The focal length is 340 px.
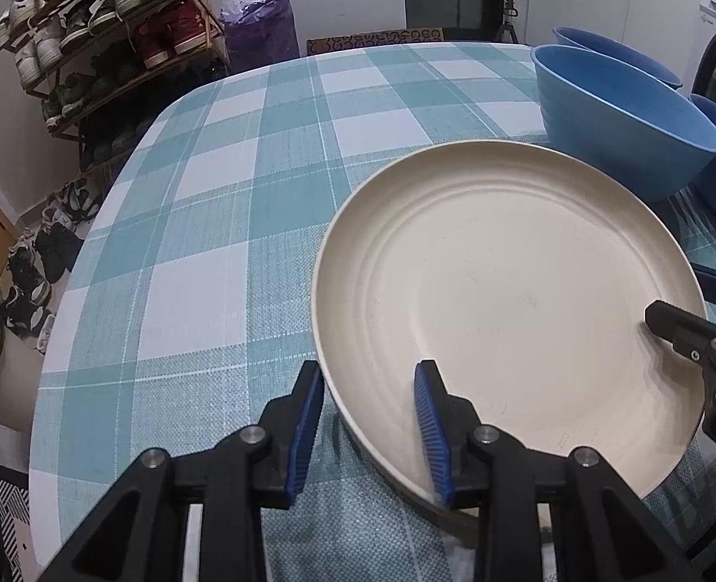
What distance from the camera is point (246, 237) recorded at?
0.714 feet

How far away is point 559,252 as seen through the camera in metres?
0.161

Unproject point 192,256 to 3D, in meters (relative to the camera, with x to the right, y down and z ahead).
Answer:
(-0.114, -0.023, 0.214)

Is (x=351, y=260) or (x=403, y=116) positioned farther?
(x=403, y=116)

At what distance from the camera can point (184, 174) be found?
0.923 ft

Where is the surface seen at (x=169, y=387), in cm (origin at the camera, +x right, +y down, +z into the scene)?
(-10.4, 5.4, 16.1)

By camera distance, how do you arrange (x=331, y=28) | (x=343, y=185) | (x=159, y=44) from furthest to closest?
(x=331, y=28)
(x=159, y=44)
(x=343, y=185)

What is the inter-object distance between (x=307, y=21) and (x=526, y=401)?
1.253m

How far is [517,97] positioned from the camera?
1.016 feet

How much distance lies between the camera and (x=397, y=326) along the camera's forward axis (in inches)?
5.96

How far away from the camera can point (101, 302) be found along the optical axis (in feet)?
0.662

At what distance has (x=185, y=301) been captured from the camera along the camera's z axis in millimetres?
193

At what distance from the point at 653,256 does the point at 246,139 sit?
0.348m

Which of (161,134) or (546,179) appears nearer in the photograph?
(546,179)

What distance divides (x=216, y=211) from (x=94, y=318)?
0.126 meters

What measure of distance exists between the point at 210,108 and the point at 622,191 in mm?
456

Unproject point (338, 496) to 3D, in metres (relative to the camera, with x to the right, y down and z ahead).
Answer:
(-0.009, 0.087, 0.125)

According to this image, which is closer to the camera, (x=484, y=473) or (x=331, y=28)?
(x=484, y=473)

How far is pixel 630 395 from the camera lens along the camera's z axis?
11.5 centimetres

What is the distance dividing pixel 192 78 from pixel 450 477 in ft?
4.083

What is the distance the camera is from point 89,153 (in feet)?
2.807

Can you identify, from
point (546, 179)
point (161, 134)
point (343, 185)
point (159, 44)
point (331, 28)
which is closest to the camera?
point (546, 179)

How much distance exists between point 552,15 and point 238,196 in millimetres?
2002
